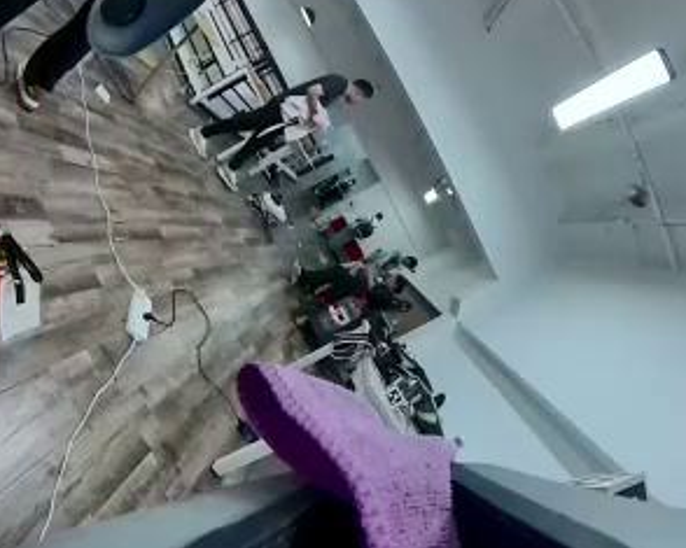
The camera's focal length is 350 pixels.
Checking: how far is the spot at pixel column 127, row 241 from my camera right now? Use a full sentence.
From the viewpoint of this photo, the spot at pixel column 127, row 241 is 154.4 centimeters away.
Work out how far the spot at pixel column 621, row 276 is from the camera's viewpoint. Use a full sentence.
The distance from the camera to the spot at pixel column 621, row 276 is 246.1 centimeters.
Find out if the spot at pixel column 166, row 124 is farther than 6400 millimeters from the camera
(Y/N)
N
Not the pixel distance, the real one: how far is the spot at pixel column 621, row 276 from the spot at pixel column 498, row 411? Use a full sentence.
Between the spot at pixel column 621, row 276 and the spot at pixel column 498, row 411, the distance is 167.8 centimeters.
